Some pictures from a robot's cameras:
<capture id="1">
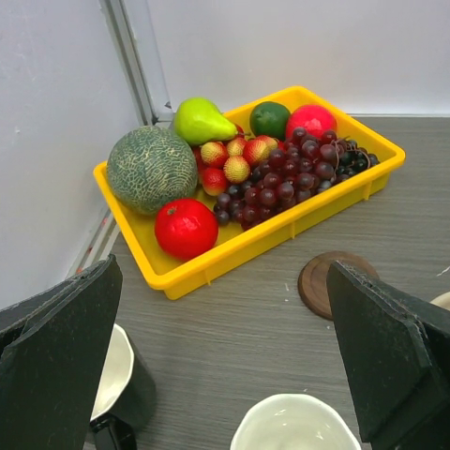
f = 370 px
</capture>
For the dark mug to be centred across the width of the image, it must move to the right.
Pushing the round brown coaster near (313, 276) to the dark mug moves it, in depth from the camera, closer
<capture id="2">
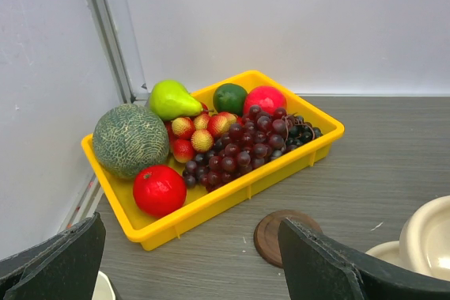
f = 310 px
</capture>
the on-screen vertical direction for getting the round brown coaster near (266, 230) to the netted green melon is up
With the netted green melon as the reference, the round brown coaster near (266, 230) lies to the right in the picture.
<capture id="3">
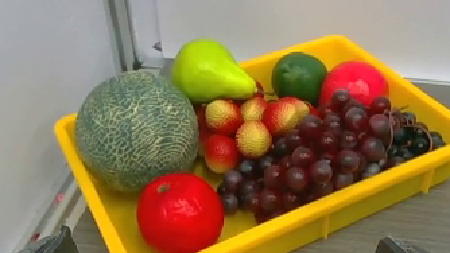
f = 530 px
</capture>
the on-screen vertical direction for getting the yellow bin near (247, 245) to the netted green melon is up
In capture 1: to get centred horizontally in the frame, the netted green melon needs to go right.
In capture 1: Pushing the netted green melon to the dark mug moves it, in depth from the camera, closer
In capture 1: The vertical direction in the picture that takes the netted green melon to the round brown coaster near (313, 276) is down.
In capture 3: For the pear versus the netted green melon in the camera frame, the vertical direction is up.
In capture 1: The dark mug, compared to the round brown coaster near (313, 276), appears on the left side in the image.
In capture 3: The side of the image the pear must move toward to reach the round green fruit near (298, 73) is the right.
